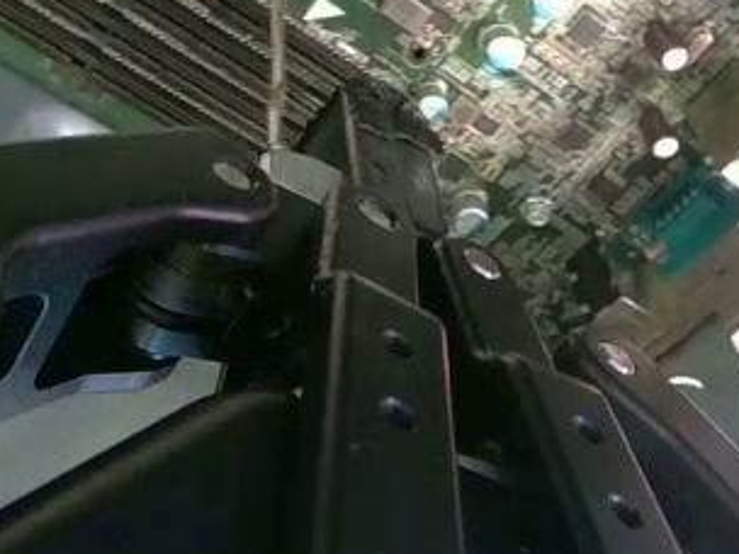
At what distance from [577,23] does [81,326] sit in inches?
5.72

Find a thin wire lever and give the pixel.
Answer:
(275, 54)

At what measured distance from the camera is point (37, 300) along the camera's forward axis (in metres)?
0.09

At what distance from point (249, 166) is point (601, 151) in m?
0.14

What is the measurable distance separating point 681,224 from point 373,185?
128mm

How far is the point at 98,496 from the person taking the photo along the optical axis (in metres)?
0.07

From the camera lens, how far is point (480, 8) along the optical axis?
208mm

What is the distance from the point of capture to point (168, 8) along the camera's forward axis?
0.669ft

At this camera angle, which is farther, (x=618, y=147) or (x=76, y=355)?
(x=618, y=147)

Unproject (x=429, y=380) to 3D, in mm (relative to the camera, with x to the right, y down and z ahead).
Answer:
(5, 9, 90)

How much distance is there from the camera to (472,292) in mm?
118

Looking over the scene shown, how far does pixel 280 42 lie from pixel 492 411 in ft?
0.42

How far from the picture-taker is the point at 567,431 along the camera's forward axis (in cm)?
9.4

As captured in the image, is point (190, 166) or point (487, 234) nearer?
point (190, 166)

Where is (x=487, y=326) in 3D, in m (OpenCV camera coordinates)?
(0.013, 0.005, 0.112)

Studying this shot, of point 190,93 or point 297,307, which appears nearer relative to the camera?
point 297,307

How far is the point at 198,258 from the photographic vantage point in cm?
10.5

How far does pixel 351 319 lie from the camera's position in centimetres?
9.2
